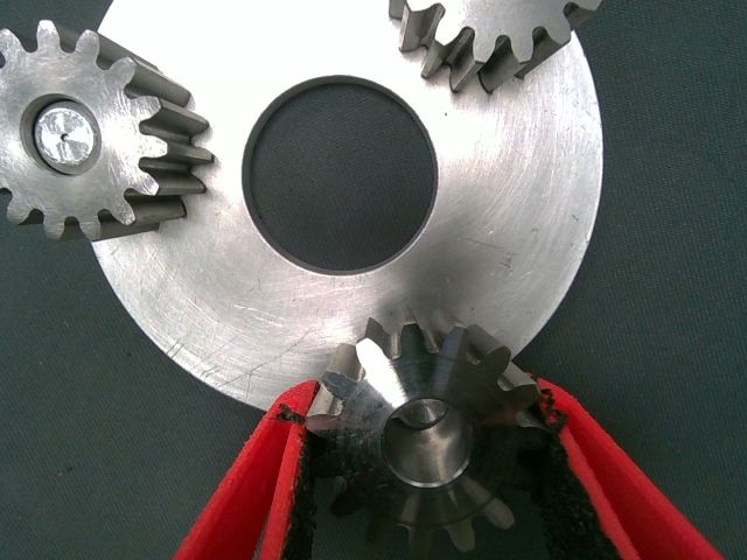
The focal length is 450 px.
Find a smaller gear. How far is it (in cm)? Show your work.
Position in the image: (99, 156)
Edge pixels: (106, 39), (106, 237)
Size in pixels = 237 - 39 = 198 px
Physical size ≈ 4.0 cm
Distance = focal length · physical size / size in pixels = 450 · 4.0 / 198 = 9.1 cm
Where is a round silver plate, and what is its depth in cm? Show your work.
Position in the image: (255, 323)
Edge pixels: (186, 204), (597, 204)
Size in pixels = 597 - 186 = 411 px
Physical size ≈ 11.0 cm
Distance = focal length · physical size / size in pixels = 450 · 11.0 / 411 = 12.0 cm
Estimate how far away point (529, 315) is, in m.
0.125
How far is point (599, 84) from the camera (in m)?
0.120
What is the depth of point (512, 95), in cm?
11.4
